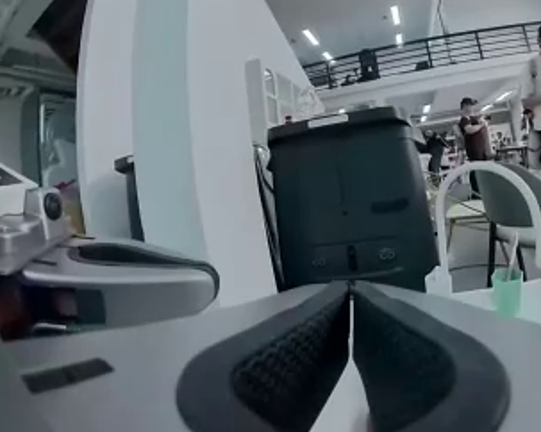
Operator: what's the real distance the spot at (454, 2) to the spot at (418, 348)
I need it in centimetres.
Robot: 704.4cm.
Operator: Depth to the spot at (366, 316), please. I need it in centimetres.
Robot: 9.9cm.
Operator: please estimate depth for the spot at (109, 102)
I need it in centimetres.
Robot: 125.1cm.
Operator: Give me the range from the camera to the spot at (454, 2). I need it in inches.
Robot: 146.7in.
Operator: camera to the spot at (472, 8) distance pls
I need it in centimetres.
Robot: 357.9cm.
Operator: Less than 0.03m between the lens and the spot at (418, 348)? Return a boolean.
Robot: False
